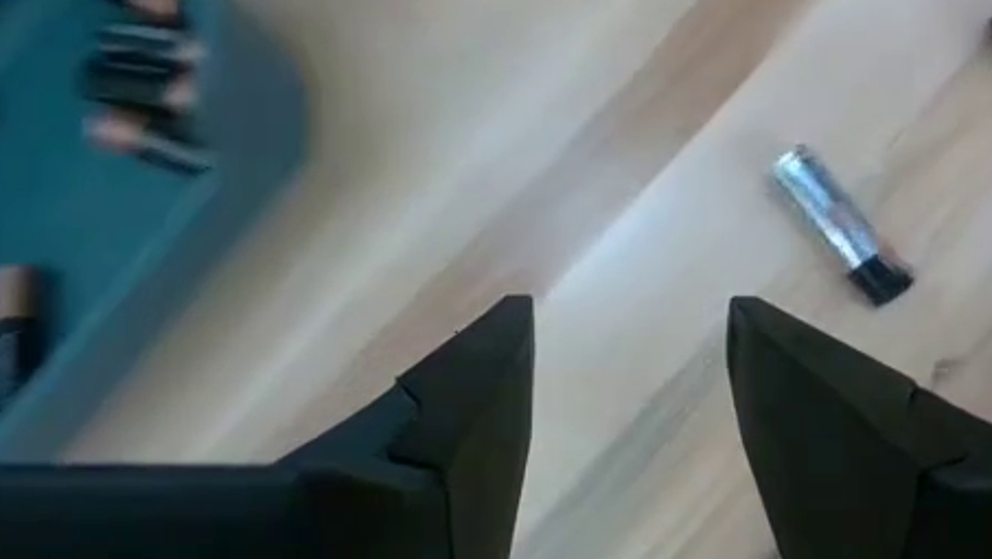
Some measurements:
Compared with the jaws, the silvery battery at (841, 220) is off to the right.
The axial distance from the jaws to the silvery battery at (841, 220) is 94 mm.
